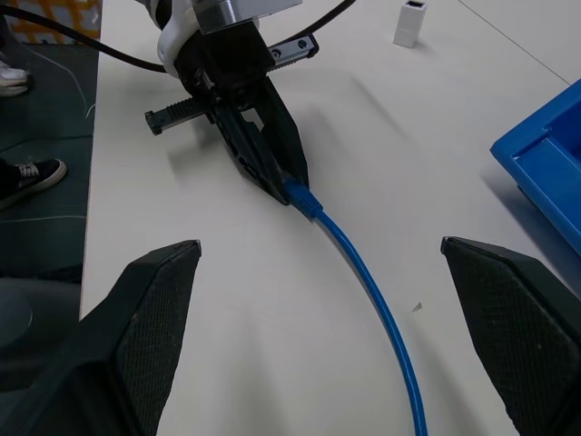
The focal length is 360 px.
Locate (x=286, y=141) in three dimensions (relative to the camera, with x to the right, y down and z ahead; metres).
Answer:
(-0.001, -0.048, 0.214)

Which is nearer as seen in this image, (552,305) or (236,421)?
(552,305)

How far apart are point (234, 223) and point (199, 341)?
0.068m

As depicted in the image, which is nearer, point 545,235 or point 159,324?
point 159,324

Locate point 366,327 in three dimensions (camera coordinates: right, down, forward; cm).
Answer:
(3.8, 5.2, 17.4)

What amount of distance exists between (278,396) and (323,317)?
0.138ft

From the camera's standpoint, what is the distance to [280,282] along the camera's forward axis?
186mm

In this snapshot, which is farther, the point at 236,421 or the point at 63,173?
the point at 63,173

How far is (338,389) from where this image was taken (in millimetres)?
158

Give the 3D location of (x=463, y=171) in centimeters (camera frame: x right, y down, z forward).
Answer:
(11.6, -3.3, 23.4)

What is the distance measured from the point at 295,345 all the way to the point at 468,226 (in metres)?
0.124

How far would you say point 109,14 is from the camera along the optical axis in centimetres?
34.5

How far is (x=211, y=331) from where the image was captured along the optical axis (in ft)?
0.559

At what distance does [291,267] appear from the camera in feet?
0.627

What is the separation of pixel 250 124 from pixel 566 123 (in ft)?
0.573

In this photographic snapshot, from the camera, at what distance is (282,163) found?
22.0 cm

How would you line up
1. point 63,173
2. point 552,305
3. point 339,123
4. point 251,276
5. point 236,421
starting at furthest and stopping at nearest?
1. point 63,173
2. point 339,123
3. point 251,276
4. point 236,421
5. point 552,305

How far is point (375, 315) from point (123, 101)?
0.789 feet

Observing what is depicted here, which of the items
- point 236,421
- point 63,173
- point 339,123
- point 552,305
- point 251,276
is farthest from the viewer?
point 63,173

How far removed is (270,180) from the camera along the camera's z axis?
209 mm

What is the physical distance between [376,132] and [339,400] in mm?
178

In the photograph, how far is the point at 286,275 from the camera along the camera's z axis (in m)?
0.189

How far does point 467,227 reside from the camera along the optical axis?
0.687 ft
